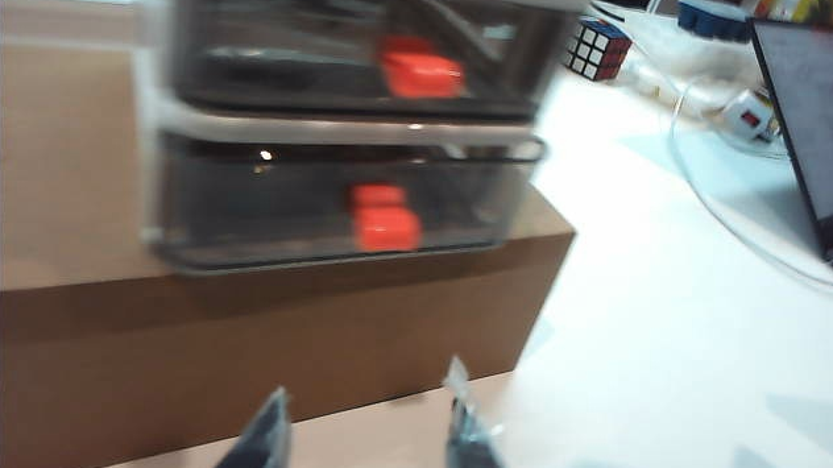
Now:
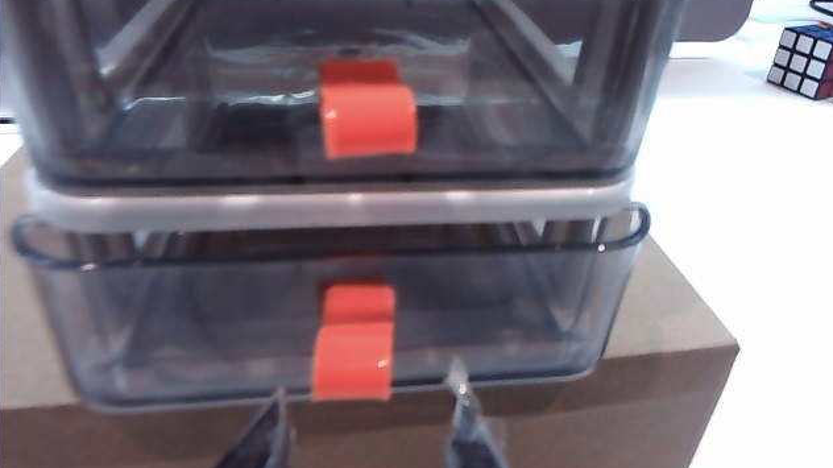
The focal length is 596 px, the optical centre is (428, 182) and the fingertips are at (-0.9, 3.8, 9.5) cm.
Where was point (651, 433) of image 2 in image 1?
[523, 290]
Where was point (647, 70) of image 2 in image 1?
[552, 59]
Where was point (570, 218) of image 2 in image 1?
[501, 144]
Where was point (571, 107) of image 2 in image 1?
[501, 76]
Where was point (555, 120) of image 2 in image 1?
[489, 83]
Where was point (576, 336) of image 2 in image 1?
[495, 222]
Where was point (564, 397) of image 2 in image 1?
[477, 267]
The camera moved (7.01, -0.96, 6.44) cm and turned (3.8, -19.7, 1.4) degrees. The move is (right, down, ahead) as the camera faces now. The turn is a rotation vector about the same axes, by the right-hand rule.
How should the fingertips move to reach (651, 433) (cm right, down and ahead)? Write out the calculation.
In image 1: (523, 290)
Lens distortion: small
Without the rotation = (523, 290) rotated by (-3.8, 19.7, -1.4) degrees = (762, 343)
Shift in x = 762 - 651 = 111 px
Pixels from centre = 762 - 428 = 334 px
Depth = (focal length * move right - pixels from centre * move ahead) / shift = (596 * 7.01 - 334 * 6.44) / 111 = (4177.96 - 2150.96) / 111 = 2027 / 111 = 18.3 cm
Right of the camera = (x - centre x) * depth / focal length = (651 - 428) * 18.3 / 596 = 6.8 cm
Down from the camera = (y - centre y) * depth / focal length = (433 - 182) * 18.3 / 596 = 7.7 cm
Offset = (right, down, depth) - fingertips = (6.8, 7.7, 18.3) - (-0.9, 3.8, 9.5) = (7.7, 3.9, 8.8) cm
Between the fingers? no
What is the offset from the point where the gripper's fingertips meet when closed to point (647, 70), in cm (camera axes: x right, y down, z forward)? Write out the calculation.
In image 1: (552, 59)
Lens distortion: small
Without the rotation = (552, 59) rotated by (-3.8, 19.7, -1.4) degrees = (786, 79)
Shift in x = 786 - 647 = 139 px
Pixels from centre = 786 - 428 = 358 px
Depth = (focal length * move right - pixels from centre * move ahead) / shift = (596 * 7.01 - 358 * 6.44) / 139 = (4177.96 - 2305.52) / 139 = 1872.44 / 139 = 13.5 cm
Right of the camera = (x - centre x) * depth / focal length = (647 - 428) * 13.5 / 596 = 5.0 cm
Down from the camera = (y - centre y) * depth / focal length = (70 - 182) * 13.5 / 596 = -2.5 cm
Offset = (right, down, depth) - fingertips = (5.0, -2.5, 13.5) - (-0.9, 3.8, 9.5) = (5.9, -6.3, 4.0) cm
Between the fingers? no
